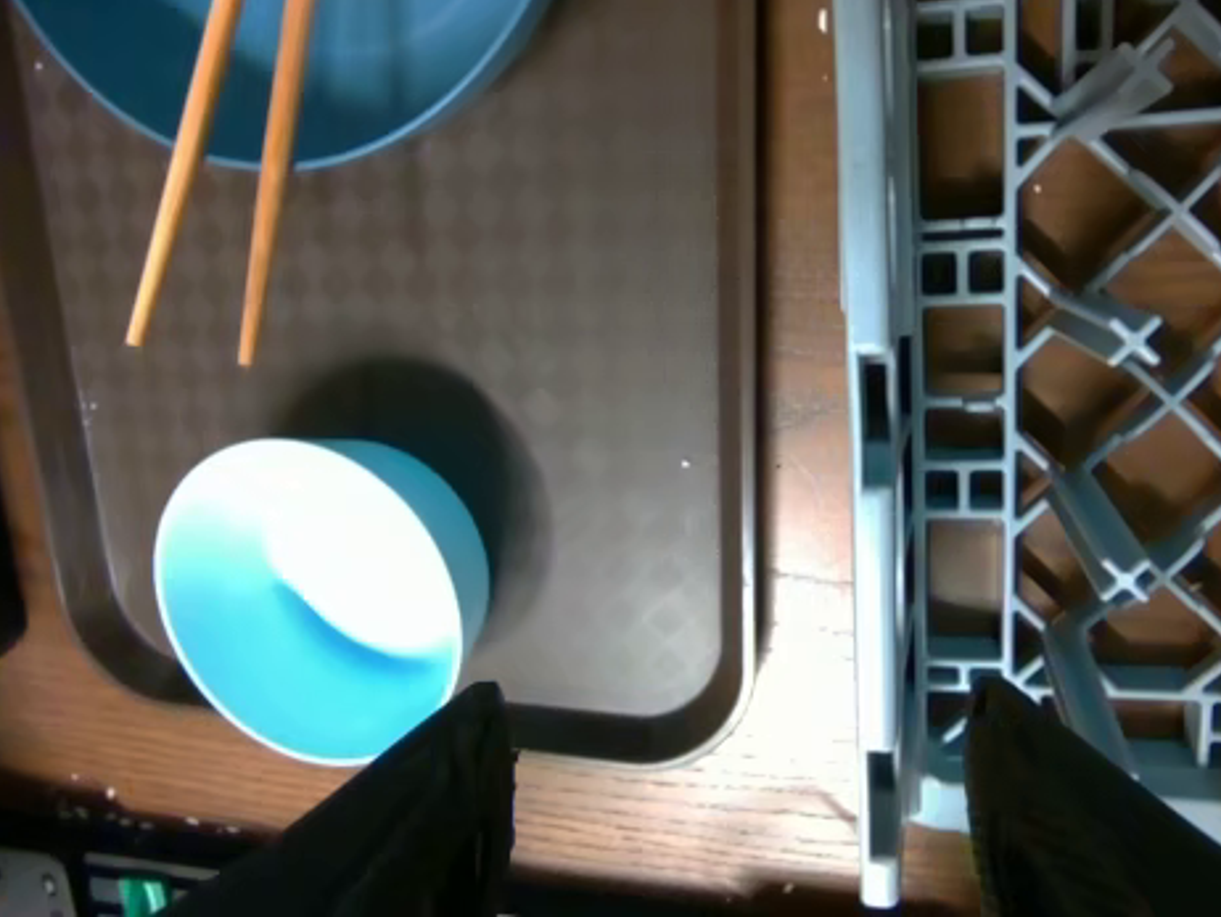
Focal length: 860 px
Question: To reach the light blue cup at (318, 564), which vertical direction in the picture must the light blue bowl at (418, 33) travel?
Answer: down

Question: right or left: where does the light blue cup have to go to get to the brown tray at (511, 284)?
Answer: right

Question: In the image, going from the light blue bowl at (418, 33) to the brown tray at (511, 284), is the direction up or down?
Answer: down

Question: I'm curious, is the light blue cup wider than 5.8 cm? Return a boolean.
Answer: True

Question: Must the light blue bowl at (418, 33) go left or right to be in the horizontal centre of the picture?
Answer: right

